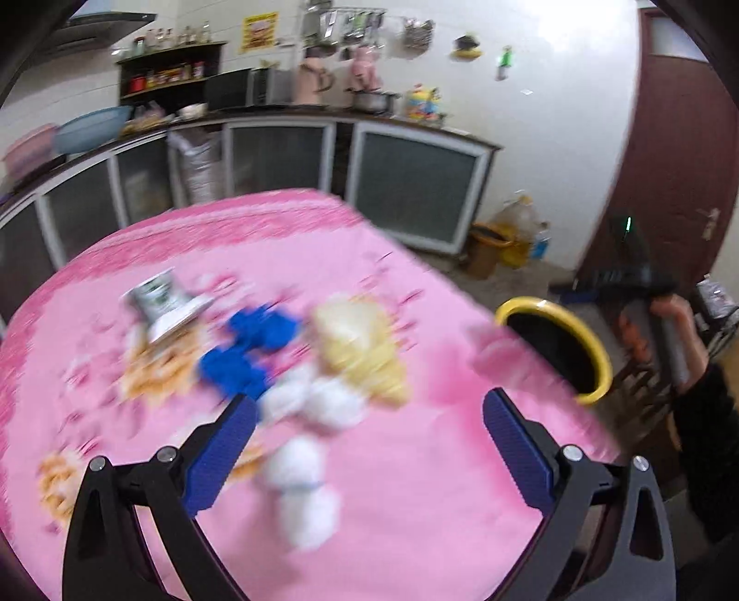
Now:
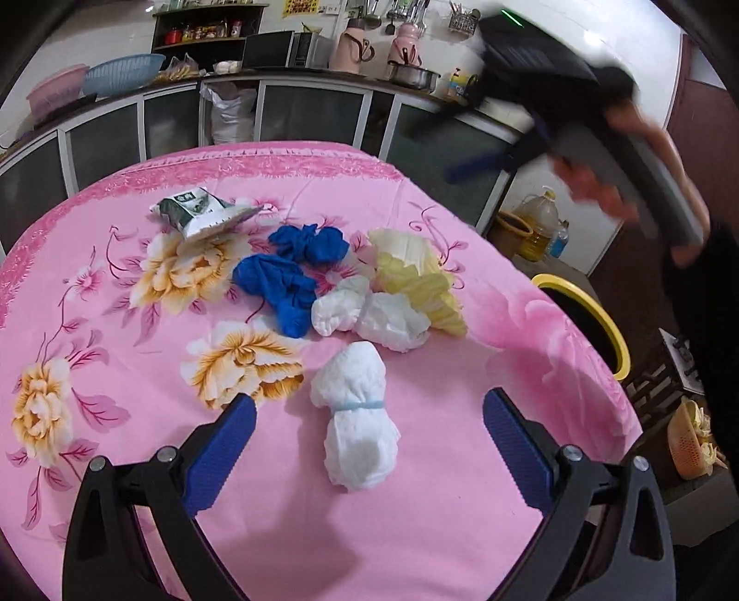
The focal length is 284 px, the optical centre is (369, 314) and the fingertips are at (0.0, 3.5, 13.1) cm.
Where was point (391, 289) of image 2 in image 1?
[334, 369]
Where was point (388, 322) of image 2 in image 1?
[328, 407]
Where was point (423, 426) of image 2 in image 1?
[364, 493]
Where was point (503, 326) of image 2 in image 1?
[453, 382]
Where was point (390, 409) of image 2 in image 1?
[333, 482]
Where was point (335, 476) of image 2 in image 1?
[286, 542]
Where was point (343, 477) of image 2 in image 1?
[292, 544]
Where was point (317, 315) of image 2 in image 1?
[265, 409]
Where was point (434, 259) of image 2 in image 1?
[382, 324]
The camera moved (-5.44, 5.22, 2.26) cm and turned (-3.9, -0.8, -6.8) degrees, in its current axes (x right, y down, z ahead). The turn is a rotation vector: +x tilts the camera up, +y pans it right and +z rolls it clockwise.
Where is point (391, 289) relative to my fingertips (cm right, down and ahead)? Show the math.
In image 1: (334, 369)
Lens distortion: small
With the camera's turn undone = (334, 369) rotated by (3.9, 0.8, 6.8) degrees = (333, 345)
Shift in x = 333 - 391 = -58 px
Pixels from centre = 333 - 369 = -36 px
Depth = (focal length * move right - pixels from centre * move ahead) / shift = (284 * (-5.44) - (-36) * 2.26) / (-58) = (-1544.96 - (-81.36)) / (-58) = -1463.6 / (-58) = 25.2 cm
Right of the camera = (x - centre x) * depth / focal length = (391 - 369) * 25.2 / 284 = 2.0 cm
Down from the camera = (y - centre y) * depth / focal length = (289 - 314) * 25.2 / 284 = -2.2 cm
From the fingertips = (right, down, depth) - fingertips = (2.0, -2.2, 25.2) - (0.0, 3.5, 13.1) = (2.0, -5.7, 12.1) cm
Would closing now pinch that exact spot? no
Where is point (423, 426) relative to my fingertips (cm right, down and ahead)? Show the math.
In image 1: (364, 493)
Lens distortion: too large to triangulate
Estimated depth ≈ 18.2 cm
Right of the camera ≈ 3.7 cm
Down from the camera ≈ 7.6 cm
From the fingertips = (right, down, depth) - fingertips = (3.7, 7.6, 18.2) - (0.0, 3.5, 13.1) = (3.7, 4.1, 5.1) cm
Would closing now pinch that exact spot? no
